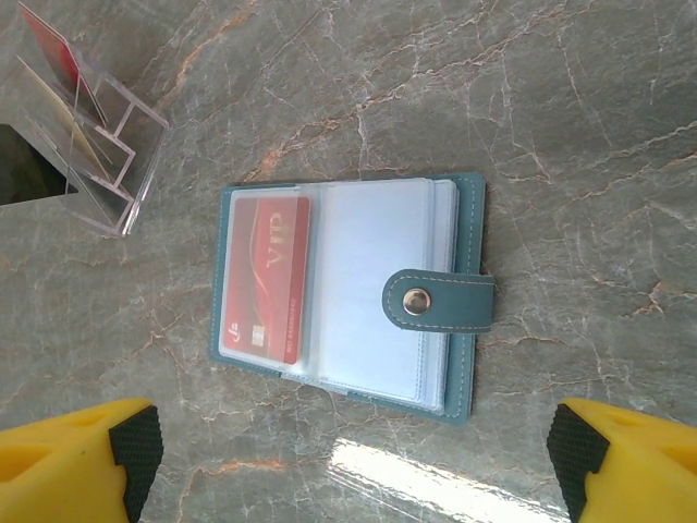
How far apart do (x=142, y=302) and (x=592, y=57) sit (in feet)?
0.99

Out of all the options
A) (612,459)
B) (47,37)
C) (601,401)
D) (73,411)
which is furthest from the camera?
(73,411)

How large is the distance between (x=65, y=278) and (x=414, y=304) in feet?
1.14

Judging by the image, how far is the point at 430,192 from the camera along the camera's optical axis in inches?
7.03

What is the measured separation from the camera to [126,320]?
314mm

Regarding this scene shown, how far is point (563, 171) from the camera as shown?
16.1 cm

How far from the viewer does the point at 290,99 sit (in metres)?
0.24

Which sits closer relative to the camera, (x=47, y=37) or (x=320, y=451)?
(x=320, y=451)

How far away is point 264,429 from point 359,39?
0.21 meters

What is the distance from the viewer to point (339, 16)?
222 millimetres

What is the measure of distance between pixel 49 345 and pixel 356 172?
346mm

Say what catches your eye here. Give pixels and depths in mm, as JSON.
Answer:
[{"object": "card holder", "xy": [467, 327], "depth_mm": 157}, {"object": "red card", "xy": [266, 278], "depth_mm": 228}]

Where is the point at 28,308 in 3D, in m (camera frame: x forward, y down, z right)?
(0.407, 0.049, -0.313)

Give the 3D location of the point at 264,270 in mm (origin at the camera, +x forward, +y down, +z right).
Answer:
(229, 7, -48)

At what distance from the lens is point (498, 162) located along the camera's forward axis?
17.4 centimetres

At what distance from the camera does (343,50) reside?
22.0cm

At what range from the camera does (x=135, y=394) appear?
30.5 cm

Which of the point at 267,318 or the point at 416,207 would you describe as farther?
the point at 267,318
